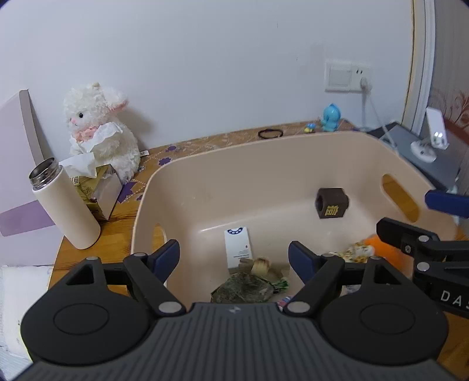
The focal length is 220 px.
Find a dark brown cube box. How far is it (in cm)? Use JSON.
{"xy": [332, 202], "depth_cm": 28.9}
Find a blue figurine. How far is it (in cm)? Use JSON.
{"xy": [330, 117], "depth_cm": 49.6}
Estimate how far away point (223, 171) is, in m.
0.27
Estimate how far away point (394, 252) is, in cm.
20.8
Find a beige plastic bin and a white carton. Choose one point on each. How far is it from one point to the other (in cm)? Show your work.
Beige plastic bin: at (205, 181), depth ≈ 27.2 cm
White carton: at (238, 246), depth ≈ 27.4 cm
Offset in the image plane ≈ 9.3 cm
Depth offset = 27.4 - 27.2 = 0.2 cm
Straight-line distance = √(offset in the image plane² + depth offset²) = √(9.3² + 0.2²) = 9.3 cm
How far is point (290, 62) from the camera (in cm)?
46.4
